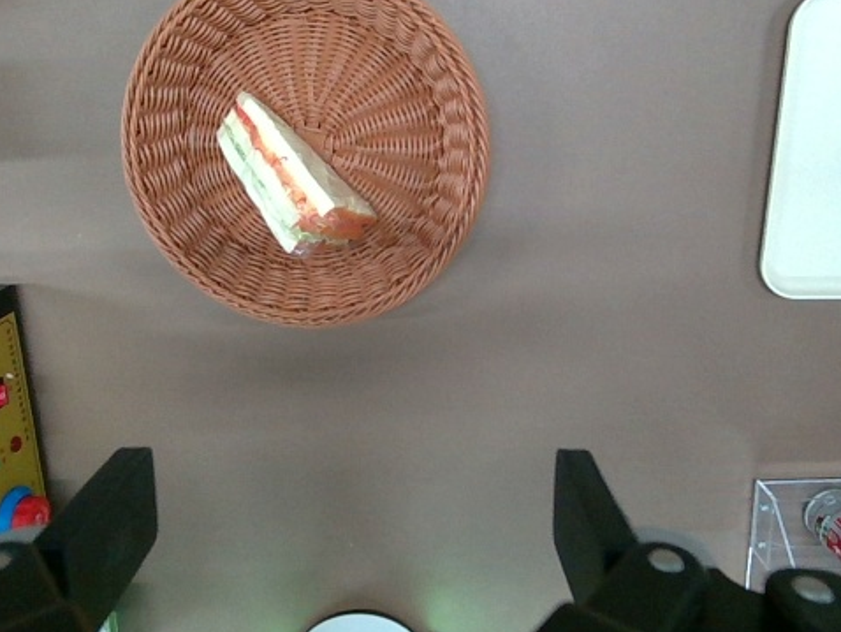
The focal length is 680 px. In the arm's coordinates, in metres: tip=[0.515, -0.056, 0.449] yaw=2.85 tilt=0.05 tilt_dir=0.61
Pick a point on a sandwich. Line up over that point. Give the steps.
Sandwich: at (292, 180)
Spot straight below the gripper: (409, 200)
Error right in the picture ≈ -0.081 m
Error up in the picture ≈ 0.028 m
Picture right, in the arm's axes = (cos(yaw), sin(yaw)) = (cos(2.85), sin(2.85)) = (-0.958, 0.287)
Picture up, in the arm's axes = (-sin(yaw), cos(yaw)) = (-0.287, -0.958)
Move = error right × picture right + error up × picture up = -0.081 × (-0.958, 0.287) + 0.028 × (-0.287, -0.958) = (0.070, -0.050) m
Goal = tip + move = (0.515, -0.056) + (0.070, -0.050) = (0.585, -0.106) m
Length of the move = √(0.070² + (-0.050)²) = 0.086 m
Lined up to begin with (within 0.02 m)? 0.086 ≥ 0.02, so no
